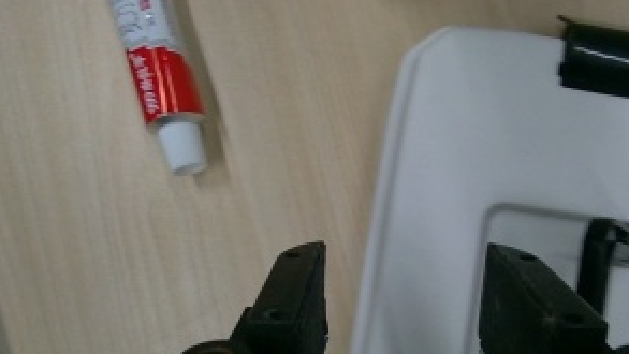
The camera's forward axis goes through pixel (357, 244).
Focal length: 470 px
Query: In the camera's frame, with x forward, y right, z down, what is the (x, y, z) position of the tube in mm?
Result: (167, -72, -71)
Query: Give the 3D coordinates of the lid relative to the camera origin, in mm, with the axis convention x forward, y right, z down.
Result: (169, -65, -41)
